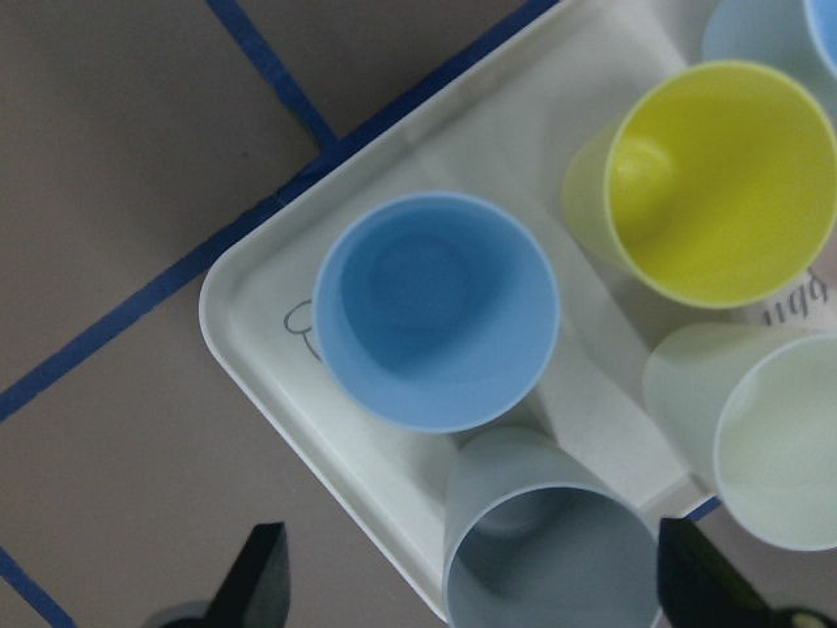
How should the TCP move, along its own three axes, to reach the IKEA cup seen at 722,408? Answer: right by 8.6cm, up by 2.3cm, forward by 3.9cm
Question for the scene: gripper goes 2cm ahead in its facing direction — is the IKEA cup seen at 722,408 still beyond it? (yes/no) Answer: yes
